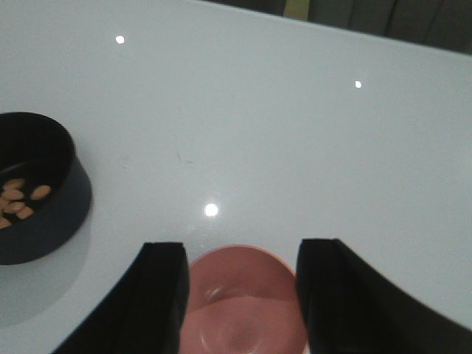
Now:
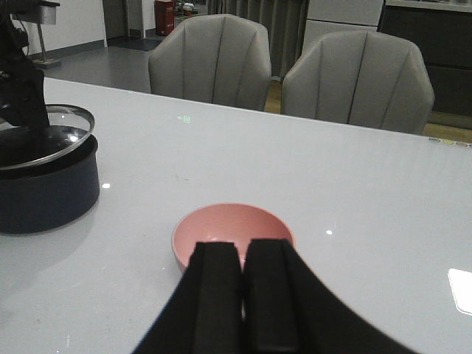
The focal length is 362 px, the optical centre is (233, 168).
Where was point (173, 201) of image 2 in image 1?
[170, 203]
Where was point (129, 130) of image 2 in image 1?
[115, 70]
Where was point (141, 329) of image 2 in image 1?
out of view
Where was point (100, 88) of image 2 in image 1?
out of view
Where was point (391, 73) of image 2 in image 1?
out of view
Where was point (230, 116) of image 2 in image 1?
[241, 33]
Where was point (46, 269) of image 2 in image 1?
[36, 320]
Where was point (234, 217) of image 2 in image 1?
[237, 258]
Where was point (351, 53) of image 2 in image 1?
out of view
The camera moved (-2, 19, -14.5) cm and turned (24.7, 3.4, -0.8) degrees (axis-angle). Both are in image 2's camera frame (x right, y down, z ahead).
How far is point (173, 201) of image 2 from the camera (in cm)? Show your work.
In image 1: (170, 203)
Lens distortion: small
Corrected for the turn = (170, 203) rotated by (-24.7, -3.4, 0.8) degrees = (134, 379)
Disparity in y = 379 - 201 = 178 px
Pixels from centre = 379 - 168 = 211 px
Depth = (focal length × move down - pixels from centre × move ahead) / disparity = (362 × 19 - 211 × (-14.5)) / 178 = (6878 - (-3059.5)) / 178 = 9937.5 / 178 = 55.8 cm
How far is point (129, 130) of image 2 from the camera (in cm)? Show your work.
In image 1: (115, 70)
Lens distortion: small
Corrected for the turn = (115, 70) rotated by (-24.7, -3.4, 0.8) degrees = (94, 227)
Disparity in y = 227 - 130 = 97 px
Pixels from centre = 227 - 168 = 59 px
Depth = (focal length × move down - pixels from centre × move ahead) / disparity = (362 × 19 - 59 × (-14.5)) / 97 = (6878 - (-855.5)) / 97 = 7733.5 / 97 = 79.7 cm
